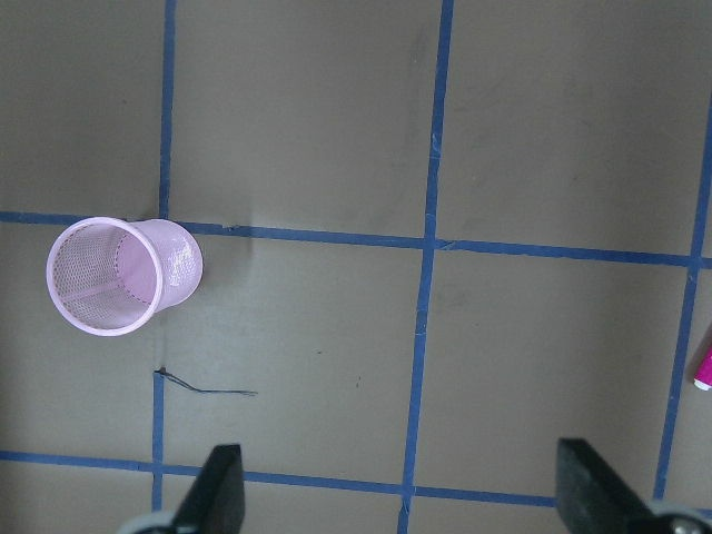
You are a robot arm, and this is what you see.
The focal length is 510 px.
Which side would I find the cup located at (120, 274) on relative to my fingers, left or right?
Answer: left
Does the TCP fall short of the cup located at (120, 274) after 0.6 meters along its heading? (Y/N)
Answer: N
